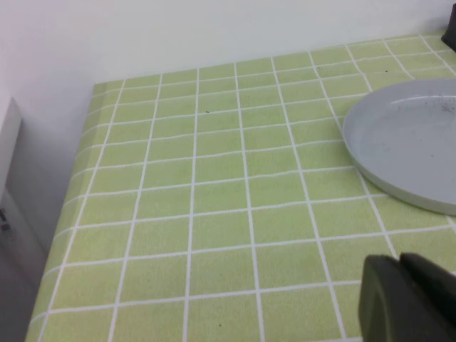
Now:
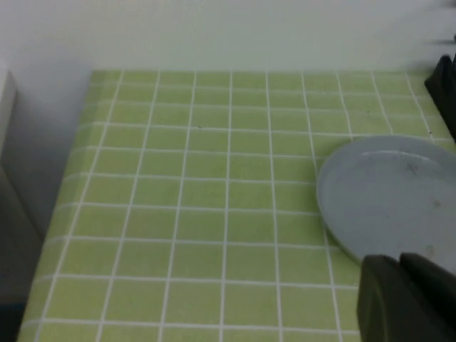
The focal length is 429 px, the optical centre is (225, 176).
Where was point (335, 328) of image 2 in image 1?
hidden
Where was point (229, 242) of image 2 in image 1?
[253, 207]
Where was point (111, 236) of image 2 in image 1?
[122, 220]
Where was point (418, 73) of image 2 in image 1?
[433, 32]
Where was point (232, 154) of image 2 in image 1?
[245, 128]
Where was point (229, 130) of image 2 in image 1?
[238, 109]
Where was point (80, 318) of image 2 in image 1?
[91, 305]
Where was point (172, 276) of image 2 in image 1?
[193, 248]
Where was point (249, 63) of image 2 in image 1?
[251, 49]
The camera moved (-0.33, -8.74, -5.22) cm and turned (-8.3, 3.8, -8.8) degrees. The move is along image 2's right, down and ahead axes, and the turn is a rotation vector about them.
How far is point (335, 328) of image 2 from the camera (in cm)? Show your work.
In image 1: hidden, so can't triangulate
Depth ≈ 35.9 cm
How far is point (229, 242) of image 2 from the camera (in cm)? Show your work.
In image 1: (253, 207)
Lens distortion: small
Without the rotation = (253, 207) rotated by (8.3, -3.8, 8.8) degrees = (224, 147)
Shift in y = 147 - 242 = -95 px
Pixels from centre = 147 - 176 = -29 px
Depth = (focal length × move down - pixels from centre × move ahead) / shift = (429 × (-8.74) - (-29) × (-5.22)) / (-95) = (-3749.46 - 151.38) / (-95) = -3900.84 / (-95) = 41.1 cm
